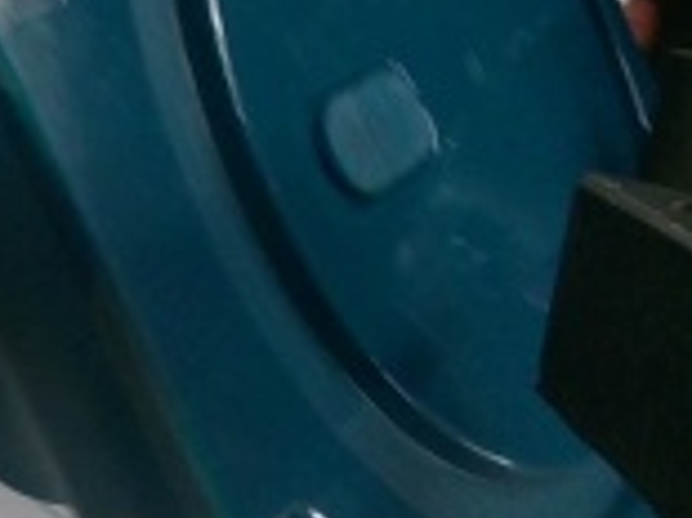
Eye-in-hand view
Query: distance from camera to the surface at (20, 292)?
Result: 82 mm
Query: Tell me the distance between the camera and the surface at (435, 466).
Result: 110 mm
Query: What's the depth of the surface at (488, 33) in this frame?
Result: 148 mm
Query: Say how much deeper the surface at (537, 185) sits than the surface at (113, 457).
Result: 56 mm
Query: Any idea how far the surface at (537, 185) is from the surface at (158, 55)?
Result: 66 mm
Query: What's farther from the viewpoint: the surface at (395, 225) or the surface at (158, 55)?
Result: The surface at (395, 225)
